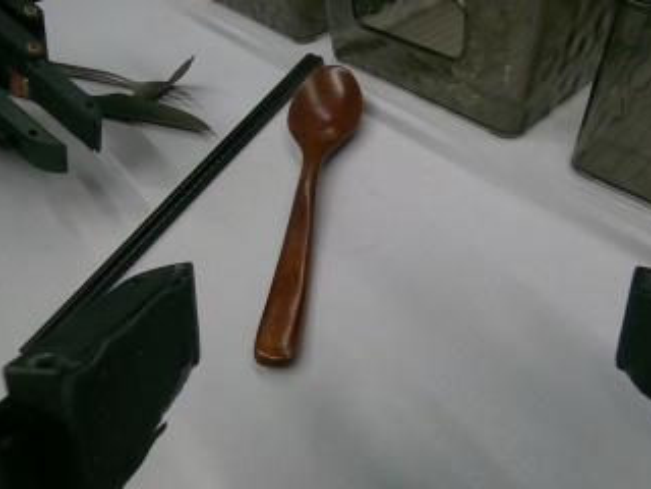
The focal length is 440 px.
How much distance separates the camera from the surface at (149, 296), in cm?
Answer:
I'd say 7.4cm.
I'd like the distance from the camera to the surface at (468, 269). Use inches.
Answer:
Its depth is about 6.8in.
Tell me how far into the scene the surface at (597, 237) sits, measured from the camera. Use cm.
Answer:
Its depth is about 17.1cm.
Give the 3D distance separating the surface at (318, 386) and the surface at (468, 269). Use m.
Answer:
They're about 0.073m apart.
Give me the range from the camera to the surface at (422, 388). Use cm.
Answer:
14.5cm, roughly.
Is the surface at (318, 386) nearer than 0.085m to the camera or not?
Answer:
no
